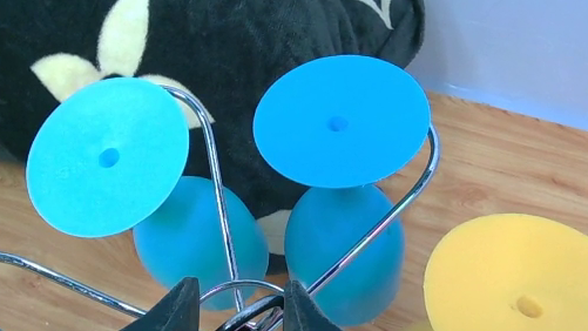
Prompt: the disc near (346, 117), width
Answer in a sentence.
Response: The physical width of the disc near (346, 117) comes out to 0.074 metres.

